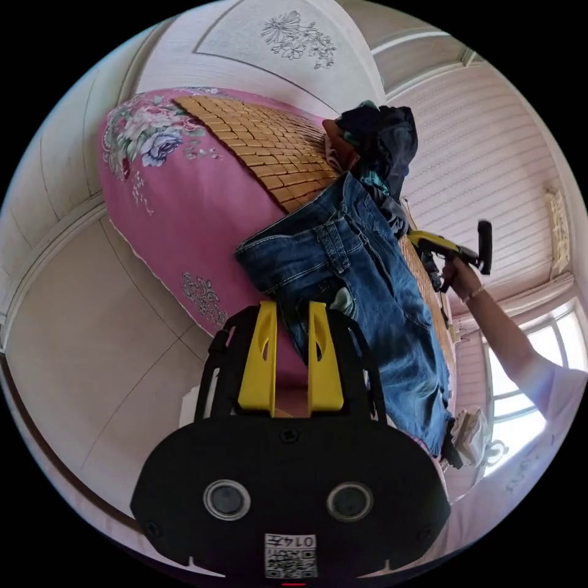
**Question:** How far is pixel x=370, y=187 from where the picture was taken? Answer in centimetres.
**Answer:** ~35 centimetres

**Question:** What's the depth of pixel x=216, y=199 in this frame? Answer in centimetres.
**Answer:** ~14 centimetres

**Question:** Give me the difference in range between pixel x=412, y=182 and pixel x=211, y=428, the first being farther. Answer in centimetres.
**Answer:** ~112 centimetres

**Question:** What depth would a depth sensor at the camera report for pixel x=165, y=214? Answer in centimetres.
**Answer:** ~15 centimetres

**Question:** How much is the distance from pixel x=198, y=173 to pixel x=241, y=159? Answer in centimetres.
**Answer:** ~7 centimetres

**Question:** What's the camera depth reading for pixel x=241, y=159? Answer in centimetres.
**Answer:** ~17 centimetres

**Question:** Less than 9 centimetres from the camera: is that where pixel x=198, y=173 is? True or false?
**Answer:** false

